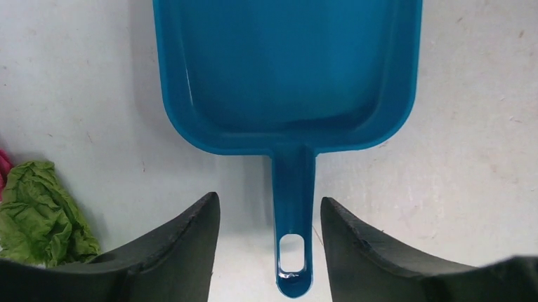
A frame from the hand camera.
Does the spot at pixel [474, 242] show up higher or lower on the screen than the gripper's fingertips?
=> lower
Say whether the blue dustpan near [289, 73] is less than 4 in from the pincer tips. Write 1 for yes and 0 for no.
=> 1
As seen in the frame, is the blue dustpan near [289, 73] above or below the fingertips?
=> above
